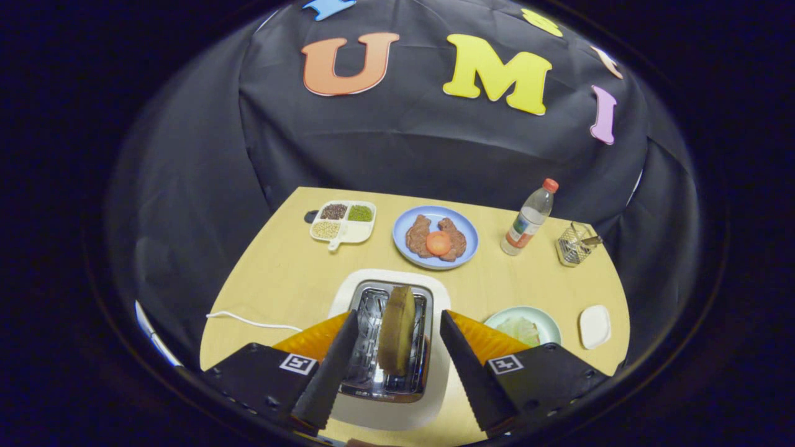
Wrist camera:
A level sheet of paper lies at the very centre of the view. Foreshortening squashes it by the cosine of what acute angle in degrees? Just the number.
46

